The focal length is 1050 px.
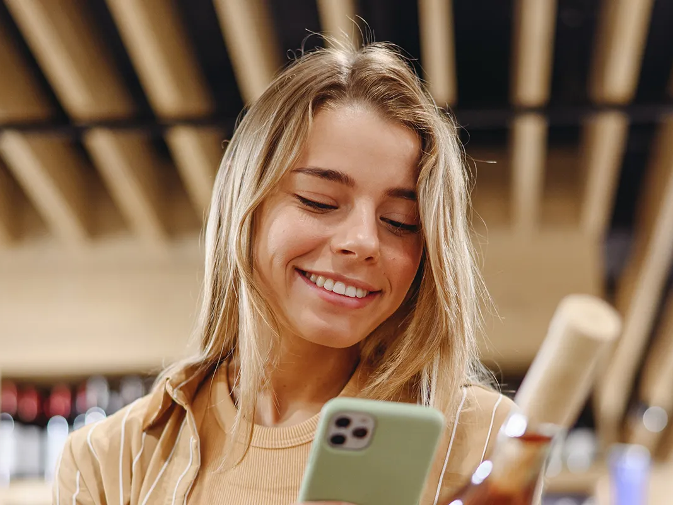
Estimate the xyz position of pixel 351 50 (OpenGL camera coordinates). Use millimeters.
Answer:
(19, 246, -1287)

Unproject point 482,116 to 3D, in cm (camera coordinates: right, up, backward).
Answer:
(49, 45, -347)

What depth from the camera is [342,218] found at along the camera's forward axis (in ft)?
3.53

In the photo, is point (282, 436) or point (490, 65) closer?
point (282, 436)

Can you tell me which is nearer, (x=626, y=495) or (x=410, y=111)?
(x=410, y=111)

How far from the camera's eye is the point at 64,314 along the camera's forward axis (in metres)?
4.73

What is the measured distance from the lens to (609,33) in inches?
127

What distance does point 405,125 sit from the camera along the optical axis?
112cm

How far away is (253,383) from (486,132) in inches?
135

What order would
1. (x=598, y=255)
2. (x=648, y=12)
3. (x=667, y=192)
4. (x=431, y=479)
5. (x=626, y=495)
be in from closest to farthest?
(x=431, y=479) → (x=648, y=12) → (x=667, y=192) → (x=598, y=255) → (x=626, y=495)

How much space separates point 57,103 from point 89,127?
459mm

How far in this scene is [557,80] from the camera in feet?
13.6

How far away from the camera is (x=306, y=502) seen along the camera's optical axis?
2.56 ft

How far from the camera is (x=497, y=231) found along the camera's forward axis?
4.56m

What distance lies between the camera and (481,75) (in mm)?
4017

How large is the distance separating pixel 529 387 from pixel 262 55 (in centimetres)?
266

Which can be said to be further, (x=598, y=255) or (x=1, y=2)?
(x=598, y=255)

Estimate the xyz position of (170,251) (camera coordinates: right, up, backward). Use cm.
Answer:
(-73, 0, -470)

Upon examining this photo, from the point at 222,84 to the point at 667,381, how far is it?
3.13 m

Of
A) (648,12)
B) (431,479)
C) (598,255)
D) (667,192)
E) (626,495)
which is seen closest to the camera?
(431,479)

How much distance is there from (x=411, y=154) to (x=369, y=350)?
0.22 m

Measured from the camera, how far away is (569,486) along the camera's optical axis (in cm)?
586

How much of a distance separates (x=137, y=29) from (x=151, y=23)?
0.18 ft
